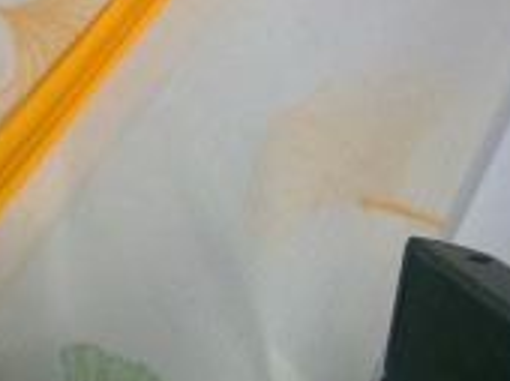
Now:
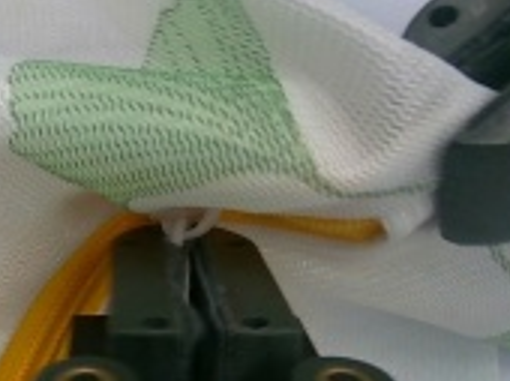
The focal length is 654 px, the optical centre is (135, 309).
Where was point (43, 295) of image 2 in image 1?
out of view
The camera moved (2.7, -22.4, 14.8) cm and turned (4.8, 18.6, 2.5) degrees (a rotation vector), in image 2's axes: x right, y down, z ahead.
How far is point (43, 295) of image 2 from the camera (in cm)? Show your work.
Same point in image 1: out of view, so can't triangulate
Depth by eye ≈ 10.2 cm
